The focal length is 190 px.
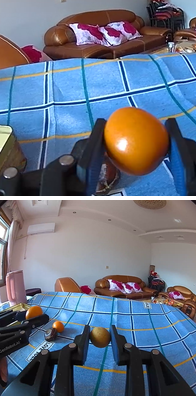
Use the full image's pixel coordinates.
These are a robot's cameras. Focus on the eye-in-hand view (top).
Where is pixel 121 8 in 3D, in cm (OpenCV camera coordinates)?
(43.0, -178.8, 350.8)

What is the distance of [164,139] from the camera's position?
9.5 centimetres

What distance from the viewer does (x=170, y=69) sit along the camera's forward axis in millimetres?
376

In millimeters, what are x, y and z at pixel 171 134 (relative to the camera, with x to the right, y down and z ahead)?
(39, 21, 98)

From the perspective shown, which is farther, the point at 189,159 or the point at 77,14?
the point at 77,14

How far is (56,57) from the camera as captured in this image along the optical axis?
2.314 metres

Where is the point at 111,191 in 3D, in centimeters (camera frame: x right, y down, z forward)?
(1.0, 10.2, 18.9)

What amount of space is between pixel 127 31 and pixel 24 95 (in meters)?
2.729

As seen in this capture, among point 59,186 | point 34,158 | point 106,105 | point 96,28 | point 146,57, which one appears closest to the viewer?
point 59,186

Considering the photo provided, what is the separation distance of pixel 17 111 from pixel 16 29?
2.353 m

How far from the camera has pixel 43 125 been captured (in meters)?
0.312

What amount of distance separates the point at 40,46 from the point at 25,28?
0.368m

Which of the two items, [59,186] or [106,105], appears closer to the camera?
[59,186]

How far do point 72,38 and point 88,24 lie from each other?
0.450m

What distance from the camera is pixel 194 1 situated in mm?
3360

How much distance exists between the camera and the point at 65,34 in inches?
95.13

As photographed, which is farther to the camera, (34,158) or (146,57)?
(146,57)

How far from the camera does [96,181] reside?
0.283 feet

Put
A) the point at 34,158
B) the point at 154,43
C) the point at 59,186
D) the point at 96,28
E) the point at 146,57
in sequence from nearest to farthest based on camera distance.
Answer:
1. the point at 59,186
2. the point at 34,158
3. the point at 146,57
4. the point at 96,28
5. the point at 154,43

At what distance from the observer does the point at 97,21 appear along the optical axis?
2803mm

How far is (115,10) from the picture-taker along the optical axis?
3.129m

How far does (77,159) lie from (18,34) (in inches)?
103.66

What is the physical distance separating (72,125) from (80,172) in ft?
0.742
